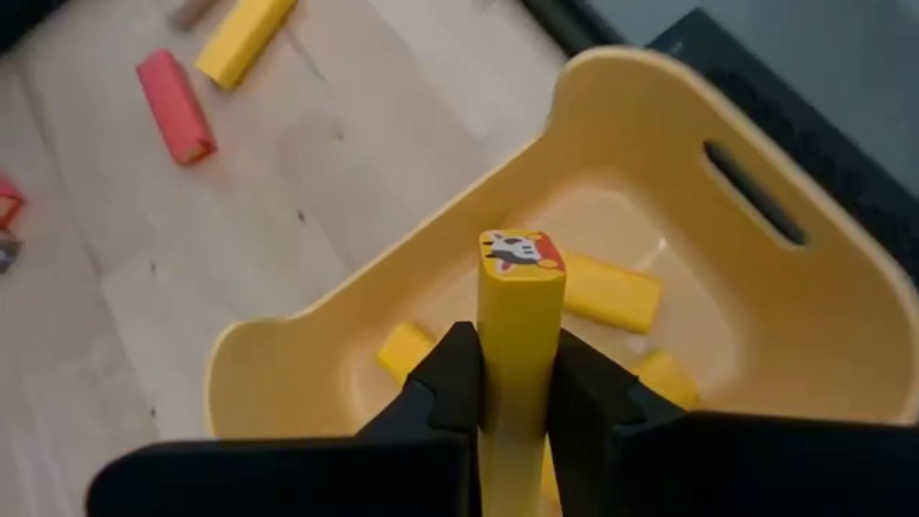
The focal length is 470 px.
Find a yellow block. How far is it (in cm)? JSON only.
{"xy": [610, 293], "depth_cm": 20.1}
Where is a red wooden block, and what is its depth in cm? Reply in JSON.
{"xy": [10, 196], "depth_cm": 30.2}
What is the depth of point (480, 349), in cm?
8.9
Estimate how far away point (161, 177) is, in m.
0.290
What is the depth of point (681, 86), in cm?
14.8
